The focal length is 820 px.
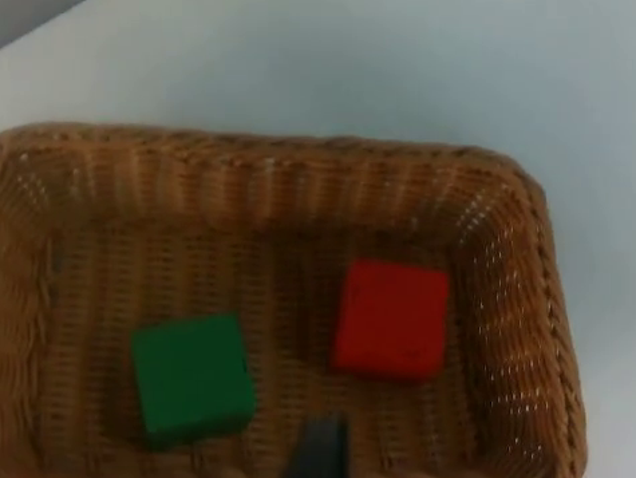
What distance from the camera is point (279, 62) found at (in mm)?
531

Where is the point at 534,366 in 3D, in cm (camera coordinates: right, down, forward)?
(10.8, 6.4, 41.1)

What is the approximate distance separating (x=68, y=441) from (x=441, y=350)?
0.18 metres

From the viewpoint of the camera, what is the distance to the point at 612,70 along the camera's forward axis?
57.9 cm

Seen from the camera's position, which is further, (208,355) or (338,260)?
(338,260)

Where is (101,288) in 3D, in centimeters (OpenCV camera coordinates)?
(-11.4, 2.6, 43.3)

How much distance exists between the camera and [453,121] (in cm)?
53.6

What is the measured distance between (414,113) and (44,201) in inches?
9.38

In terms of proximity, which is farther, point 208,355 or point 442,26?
point 442,26

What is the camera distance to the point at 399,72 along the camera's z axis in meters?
0.55

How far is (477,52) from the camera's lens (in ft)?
1.85

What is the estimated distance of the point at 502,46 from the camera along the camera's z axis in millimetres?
571

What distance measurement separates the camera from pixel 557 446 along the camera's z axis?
1.264ft

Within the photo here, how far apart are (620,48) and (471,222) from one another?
21.8 centimetres

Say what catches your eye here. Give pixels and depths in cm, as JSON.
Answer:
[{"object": "basket", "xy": [243, 143], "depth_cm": 42.3}, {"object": "green cube", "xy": [192, 379], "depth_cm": 36.9}]

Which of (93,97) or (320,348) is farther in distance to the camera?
(93,97)

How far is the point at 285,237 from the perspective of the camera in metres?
0.47

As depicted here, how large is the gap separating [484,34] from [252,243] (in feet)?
0.78
